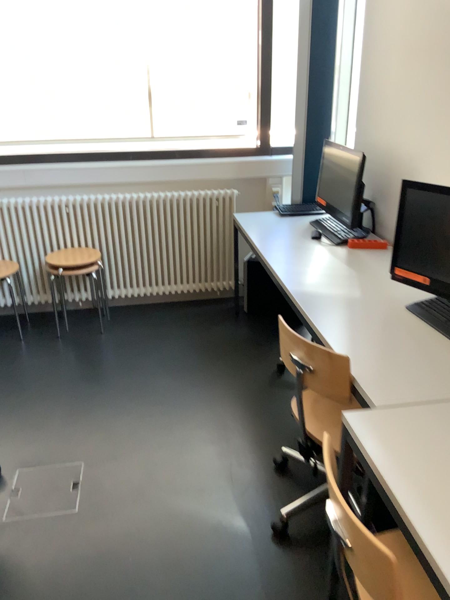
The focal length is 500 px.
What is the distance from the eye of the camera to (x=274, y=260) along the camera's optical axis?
243 cm

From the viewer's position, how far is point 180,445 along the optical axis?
90.4 inches

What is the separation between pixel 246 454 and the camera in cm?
223

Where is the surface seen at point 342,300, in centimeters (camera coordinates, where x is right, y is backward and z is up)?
(47, -200, -3)

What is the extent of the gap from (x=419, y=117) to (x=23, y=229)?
2.52 metres

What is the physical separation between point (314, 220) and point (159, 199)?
1.09m

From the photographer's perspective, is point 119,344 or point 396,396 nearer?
point 396,396

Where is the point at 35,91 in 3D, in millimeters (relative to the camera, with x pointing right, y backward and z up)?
(-1253, -3322, 1341)

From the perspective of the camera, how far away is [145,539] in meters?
1.82

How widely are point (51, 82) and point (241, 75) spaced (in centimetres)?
128

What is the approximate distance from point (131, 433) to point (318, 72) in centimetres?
240

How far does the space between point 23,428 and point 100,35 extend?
2492 millimetres

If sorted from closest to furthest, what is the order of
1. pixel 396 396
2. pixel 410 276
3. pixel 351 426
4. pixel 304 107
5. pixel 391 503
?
1. pixel 391 503
2. pixel 351 426
3. pixel 396 396
4. pixel 410 276
5. pixel 304 107

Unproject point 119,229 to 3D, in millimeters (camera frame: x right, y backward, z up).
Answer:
(-731, -3504, 446)

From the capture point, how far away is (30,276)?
352 cm

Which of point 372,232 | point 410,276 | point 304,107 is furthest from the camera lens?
point 304,107

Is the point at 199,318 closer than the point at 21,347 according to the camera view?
No

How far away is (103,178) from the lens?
3383mm

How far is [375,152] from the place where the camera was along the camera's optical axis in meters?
2.76

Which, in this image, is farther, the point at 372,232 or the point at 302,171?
the point at 302,171

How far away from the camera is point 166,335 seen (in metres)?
3.28

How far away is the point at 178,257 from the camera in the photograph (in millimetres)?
3664

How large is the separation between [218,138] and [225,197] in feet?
1.47
